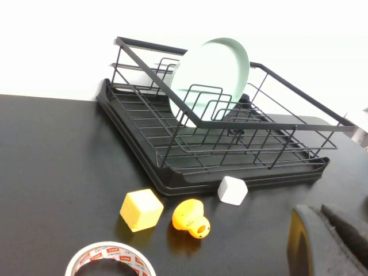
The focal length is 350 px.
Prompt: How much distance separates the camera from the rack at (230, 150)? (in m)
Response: About 0.653 meters.

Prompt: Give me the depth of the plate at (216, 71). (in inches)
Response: Roughly 29.7 inches.

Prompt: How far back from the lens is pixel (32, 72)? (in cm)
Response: About 61.5 centimeters.

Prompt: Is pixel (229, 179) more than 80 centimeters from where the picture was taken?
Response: no

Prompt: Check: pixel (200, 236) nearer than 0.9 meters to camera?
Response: yes

